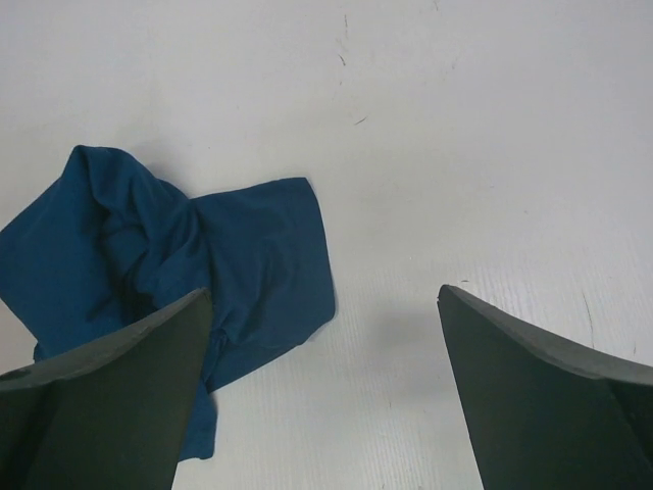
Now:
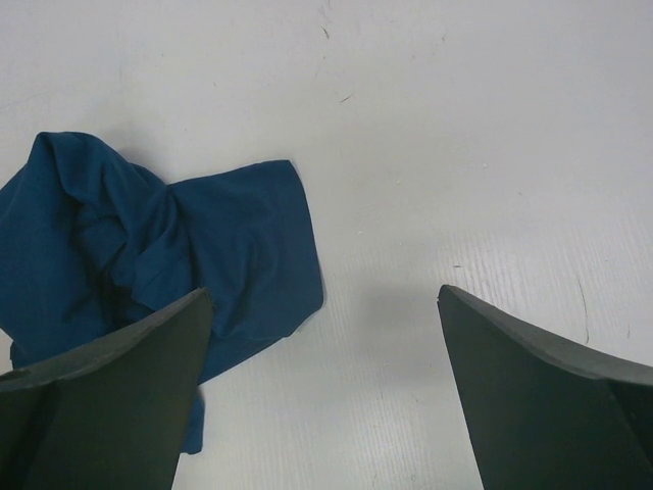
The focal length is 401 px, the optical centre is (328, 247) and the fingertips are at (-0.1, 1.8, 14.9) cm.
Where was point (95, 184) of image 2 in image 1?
[123, 194]
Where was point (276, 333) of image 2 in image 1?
[288, 341]
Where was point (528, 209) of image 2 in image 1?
[534, 228]
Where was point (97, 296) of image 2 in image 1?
[118, 299]
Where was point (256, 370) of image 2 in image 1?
[269, 377]
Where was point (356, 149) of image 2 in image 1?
[369, 168]
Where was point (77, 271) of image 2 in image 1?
[101, 274]
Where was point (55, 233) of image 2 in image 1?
[83, 237]
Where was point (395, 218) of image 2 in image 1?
[405, 235]
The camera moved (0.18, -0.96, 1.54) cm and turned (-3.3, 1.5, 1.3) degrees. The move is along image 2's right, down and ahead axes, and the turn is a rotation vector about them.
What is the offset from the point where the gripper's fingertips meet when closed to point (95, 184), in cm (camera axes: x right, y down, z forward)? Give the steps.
Match in image 1: (123, 194)
Lens distortion: small, but the parallax is too slight for a reliable depth
Depth by eye ~ 31.6 cm
Right of the camera ~ -18.6 cm
Down from the camera ~ -5.0 cm
Offset = (right, down, depth) - fingertips = (-18.6, -5.0, 31.6) - (-0.1, 1.8, 14.9) = (-18.5, -6.8, 16.7) cm
If I closed now, would that point be between the fingertips? no
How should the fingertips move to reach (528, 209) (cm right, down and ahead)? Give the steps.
Match in image 1: (534, 228)
Lens distortion: small
Without the rotation = (534, 228) rotated by (3.3, -1.5, -1.3) degrees = (521, 201)
Shift in y = 201 - 209 = -8 px, too small to triangulate
Depth by eye ~ 33.1 cm
Right of the camera = (x - centre x) * depth / focal length = (528 - 328) * 33.1 / 401 = 16.5 cm
Down from the camera = (y - centre y) * depth / focal length = (209 - 247) * 33.1 / 401 = -3.1 cm
Offset = (right, down, depth) - fingertips = (16.5, -3.1, 33.1) - (-0.1, 1.8, 14.9) = (16.6, -4.9, 18.2) cm
If I closed now, would that point be between the fingertips? no
